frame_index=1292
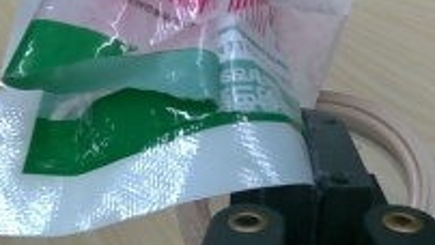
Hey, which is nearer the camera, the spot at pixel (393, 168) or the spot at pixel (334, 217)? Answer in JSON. {"answer": "spot at pixel (334, 217)"}
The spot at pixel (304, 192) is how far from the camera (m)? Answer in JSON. {"answer_m": 0.082}
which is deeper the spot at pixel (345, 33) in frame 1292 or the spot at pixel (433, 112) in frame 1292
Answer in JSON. {"answer": "spot at pixel (345, 33) in frame 1292"}
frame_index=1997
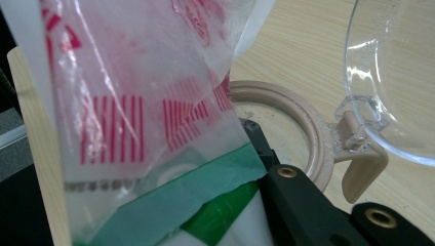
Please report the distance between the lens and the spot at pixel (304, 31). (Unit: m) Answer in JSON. {"answer_m": 0.319}
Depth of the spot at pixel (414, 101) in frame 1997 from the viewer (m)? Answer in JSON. {"answer_m": 0.219}
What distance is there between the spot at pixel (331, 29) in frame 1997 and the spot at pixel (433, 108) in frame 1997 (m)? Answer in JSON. {"answer_m": 0.165}
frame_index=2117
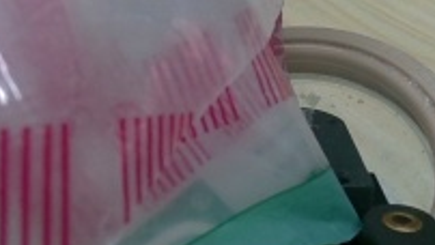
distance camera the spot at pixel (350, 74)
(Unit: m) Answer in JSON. {"answer_m": 0.098}
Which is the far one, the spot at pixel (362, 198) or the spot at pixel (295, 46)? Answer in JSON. {"answer": "spot at pixel (295, 46)"}
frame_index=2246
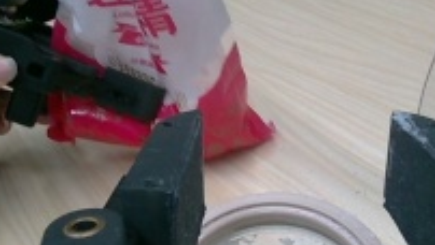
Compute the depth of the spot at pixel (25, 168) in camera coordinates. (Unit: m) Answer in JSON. {"answer_m": 0.344}
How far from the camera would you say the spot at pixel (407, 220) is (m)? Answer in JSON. {"answer_m": 0.088}
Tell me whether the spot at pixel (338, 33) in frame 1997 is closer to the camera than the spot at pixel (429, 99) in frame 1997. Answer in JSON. {"answer": false}
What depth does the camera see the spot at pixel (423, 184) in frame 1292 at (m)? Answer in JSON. {"answer_m": 0.130}
